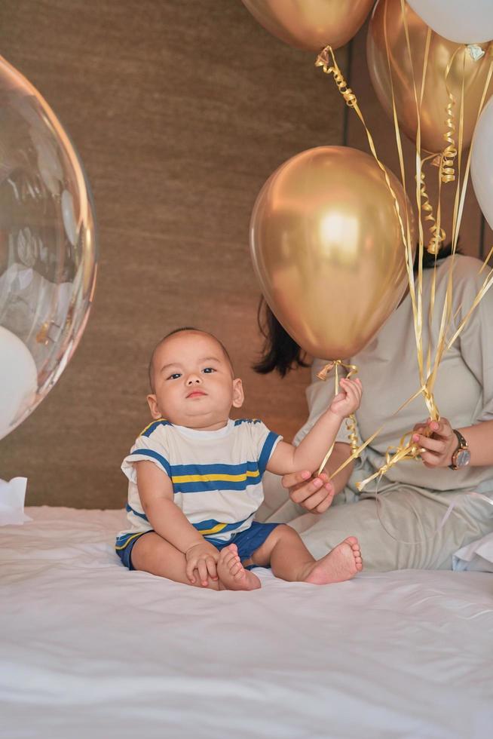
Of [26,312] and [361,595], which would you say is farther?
[361,595]

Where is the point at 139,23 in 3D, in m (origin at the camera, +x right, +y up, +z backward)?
(-0.48, 1.55, -3.60)

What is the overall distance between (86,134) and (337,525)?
2547 millimetres

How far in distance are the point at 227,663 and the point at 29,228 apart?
1.65 ft

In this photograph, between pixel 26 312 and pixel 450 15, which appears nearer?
pixel 26 312

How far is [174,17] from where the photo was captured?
364cm

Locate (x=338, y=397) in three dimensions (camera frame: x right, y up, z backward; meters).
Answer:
(0.16, -0.05, -1.37)

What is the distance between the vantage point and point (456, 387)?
5.58ft

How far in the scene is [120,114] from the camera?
359cm

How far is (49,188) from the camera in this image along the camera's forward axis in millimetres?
885

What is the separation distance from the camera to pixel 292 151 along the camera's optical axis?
3.84 m

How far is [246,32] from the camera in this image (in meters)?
3.74

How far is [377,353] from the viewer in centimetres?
188

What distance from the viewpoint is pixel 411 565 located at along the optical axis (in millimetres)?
1579

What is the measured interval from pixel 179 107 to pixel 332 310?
2.68m

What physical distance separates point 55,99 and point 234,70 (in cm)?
84

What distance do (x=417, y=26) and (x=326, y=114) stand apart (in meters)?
2.64

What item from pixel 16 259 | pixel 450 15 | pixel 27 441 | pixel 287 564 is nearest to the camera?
pixel 16 259

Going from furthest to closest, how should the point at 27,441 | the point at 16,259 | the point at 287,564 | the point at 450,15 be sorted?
the point at 27,441, the point at 287,564, the point at 450,15, the point at 16,259

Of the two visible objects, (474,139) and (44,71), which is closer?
(474,139)

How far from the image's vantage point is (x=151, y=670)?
0.79 metres

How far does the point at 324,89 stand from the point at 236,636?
11.2 feet

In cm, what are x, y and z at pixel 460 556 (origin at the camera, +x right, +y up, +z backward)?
(42, -36, -156)
